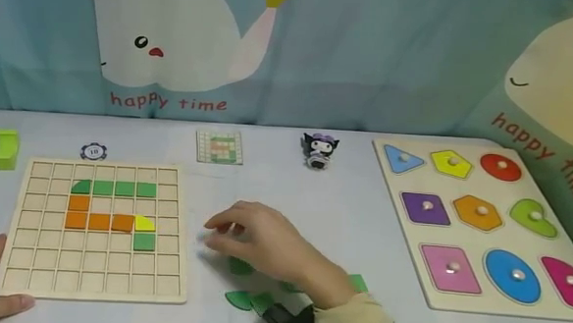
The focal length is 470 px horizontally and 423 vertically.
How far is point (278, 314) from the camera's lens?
1.701ft

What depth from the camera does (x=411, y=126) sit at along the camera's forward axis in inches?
33.76

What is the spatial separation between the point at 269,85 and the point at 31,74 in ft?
1.139

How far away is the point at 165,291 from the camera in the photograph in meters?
0.530

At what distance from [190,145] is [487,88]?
455mm

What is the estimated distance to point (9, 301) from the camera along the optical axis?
17.67 inches

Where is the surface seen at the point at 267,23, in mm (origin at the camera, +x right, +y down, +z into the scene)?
(-24, -193, 601)

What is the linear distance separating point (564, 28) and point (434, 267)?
1.210 ft

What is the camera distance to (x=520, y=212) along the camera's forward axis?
2.538 feet

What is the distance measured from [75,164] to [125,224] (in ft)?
0.439

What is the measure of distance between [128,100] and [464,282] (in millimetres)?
513

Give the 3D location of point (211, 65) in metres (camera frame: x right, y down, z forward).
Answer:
(-0.101, -0.147, 0.638)

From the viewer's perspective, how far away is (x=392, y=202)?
2.384 ft

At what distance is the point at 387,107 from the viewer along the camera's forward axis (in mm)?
803

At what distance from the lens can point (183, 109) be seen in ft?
2.314

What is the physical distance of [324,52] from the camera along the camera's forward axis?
2.180 feet

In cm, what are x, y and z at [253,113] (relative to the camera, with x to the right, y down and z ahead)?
(-5.2, -8.5, 75.7)
